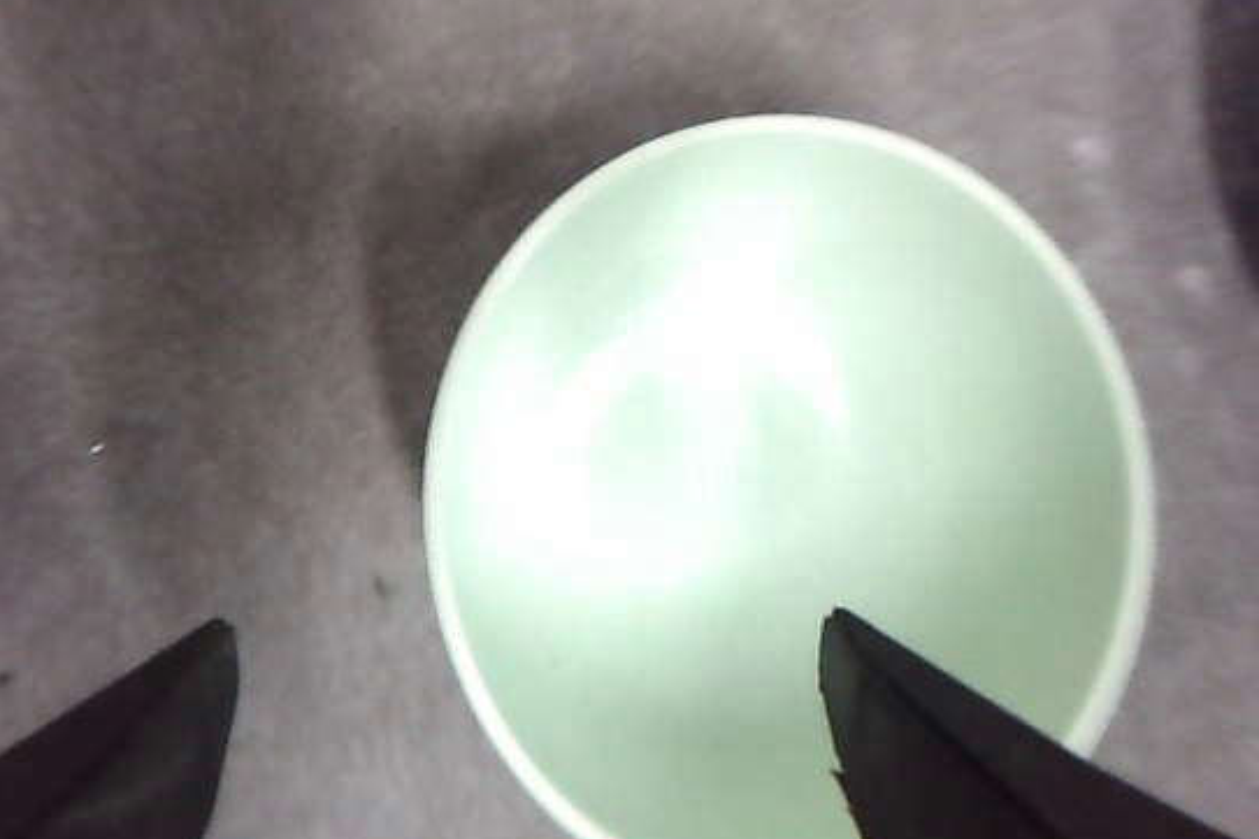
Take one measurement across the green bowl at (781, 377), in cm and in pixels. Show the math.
Actual span ≈ 13.9 cm
Opposite edges: (484, 723), (1080, 284)
Span in the image = √((1080 - 484)² + (723 - 284)²) = 740 px
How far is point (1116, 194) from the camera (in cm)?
26.8
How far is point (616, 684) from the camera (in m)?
0.216
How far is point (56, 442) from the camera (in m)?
0.213
